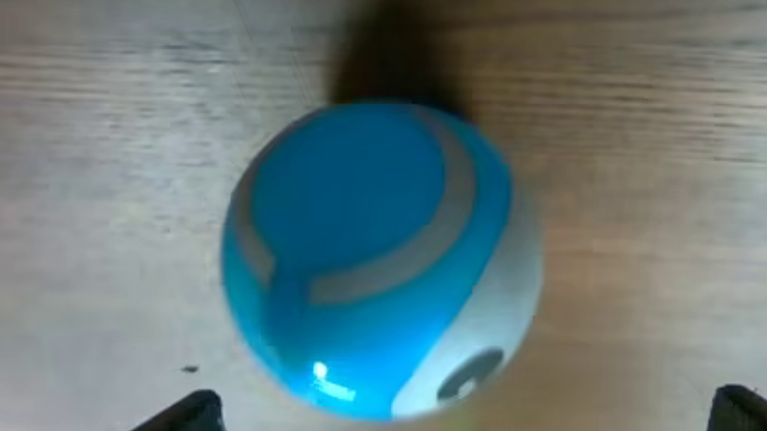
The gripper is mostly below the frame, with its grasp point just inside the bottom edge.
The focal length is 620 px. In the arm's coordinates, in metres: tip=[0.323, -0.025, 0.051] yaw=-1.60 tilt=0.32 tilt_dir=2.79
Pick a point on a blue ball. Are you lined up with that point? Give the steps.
Blue ball: pixel (382, 252)
Spot straight below the gripper: (473, 376)
Offset right in the picture: about -0.015 m
Offset up in the picture: about 0.021 m
Picture right, in the arm's axes = (cos(yaw), sin(yaw)) = (cos(-1.60), sin(-1.60)) = (-0.029, -1.000)
Picture up, in the arm's axes = (-sin(yaw), cos(yaw)) = (1.000, -0.029)
Move = offset right * picture right + offset up * picture up = -0.015 * (-0.029, -1.000) + 0.021 * (1.000, -0.029) = (0.021, 0.014) m
New position = tip + move = (0.323, -0.025) + (0.021, 0.014) = (0.344, -0.011) m
Distance to move = sqrt(0.021^2 + 0.014^2) = 0.025 m
Lined up (within 0.02 m)? 0.025 >= 0.02, so no
